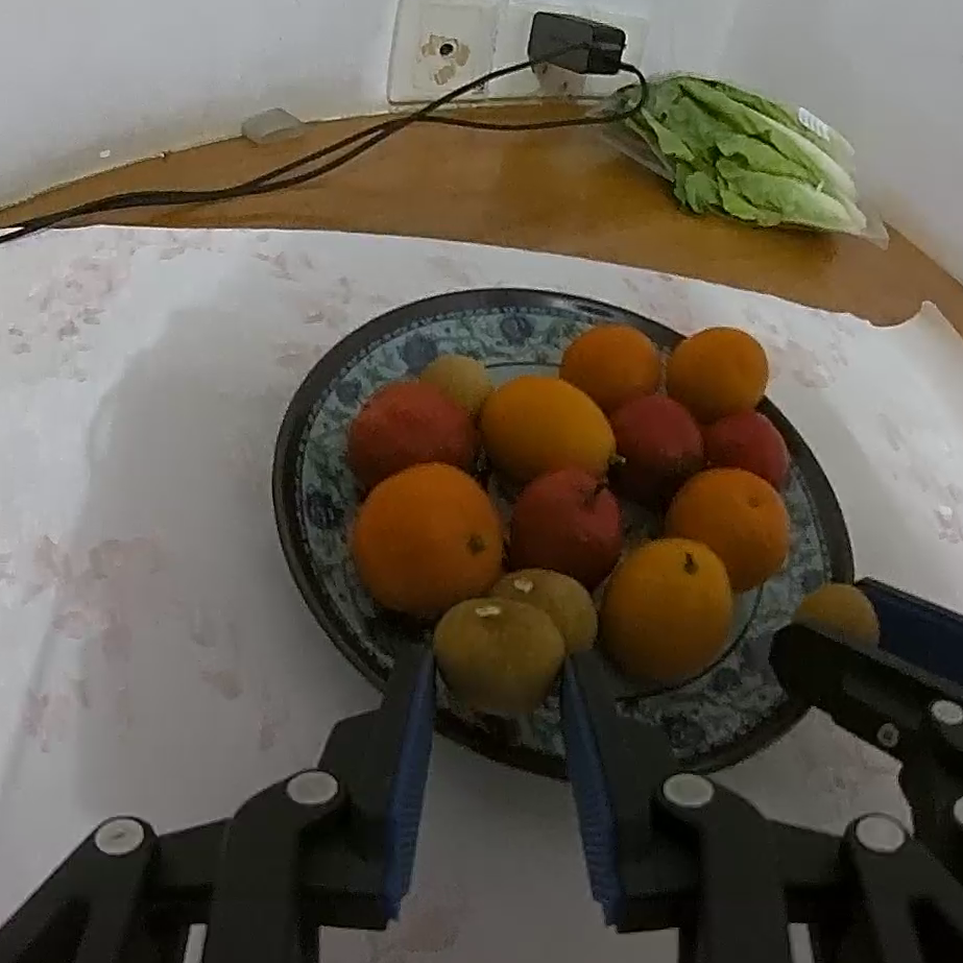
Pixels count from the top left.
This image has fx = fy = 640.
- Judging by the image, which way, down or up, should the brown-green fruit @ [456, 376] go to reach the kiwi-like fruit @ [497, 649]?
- down
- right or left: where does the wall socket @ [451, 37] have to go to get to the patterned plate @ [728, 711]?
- right
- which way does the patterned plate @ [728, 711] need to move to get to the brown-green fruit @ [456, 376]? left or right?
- left
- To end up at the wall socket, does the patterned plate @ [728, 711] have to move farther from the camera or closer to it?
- farther
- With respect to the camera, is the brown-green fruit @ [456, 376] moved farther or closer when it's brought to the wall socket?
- farther
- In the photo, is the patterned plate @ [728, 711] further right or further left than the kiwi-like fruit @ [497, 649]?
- right
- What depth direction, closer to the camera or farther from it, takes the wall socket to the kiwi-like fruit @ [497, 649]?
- closer
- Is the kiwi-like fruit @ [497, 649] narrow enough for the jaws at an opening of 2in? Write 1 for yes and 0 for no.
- 1
